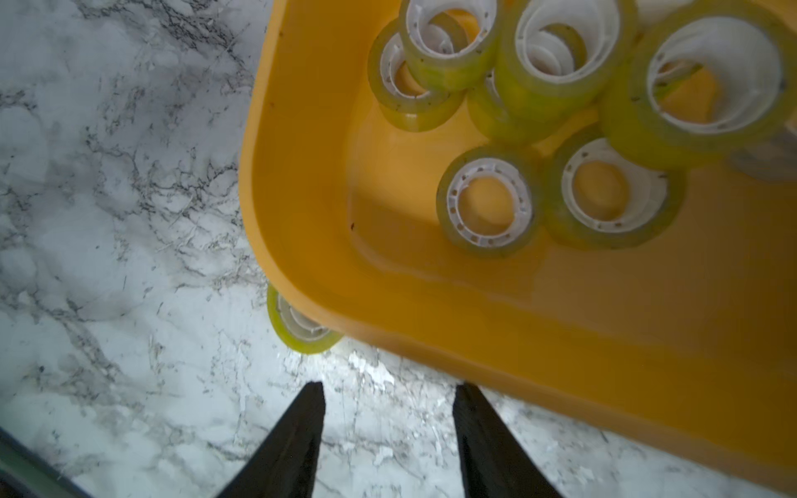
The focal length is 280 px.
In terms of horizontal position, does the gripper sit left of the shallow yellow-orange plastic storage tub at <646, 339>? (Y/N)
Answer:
Y
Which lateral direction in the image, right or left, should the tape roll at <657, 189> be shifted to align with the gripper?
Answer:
left
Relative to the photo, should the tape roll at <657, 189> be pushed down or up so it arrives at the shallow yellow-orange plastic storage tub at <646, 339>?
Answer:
down
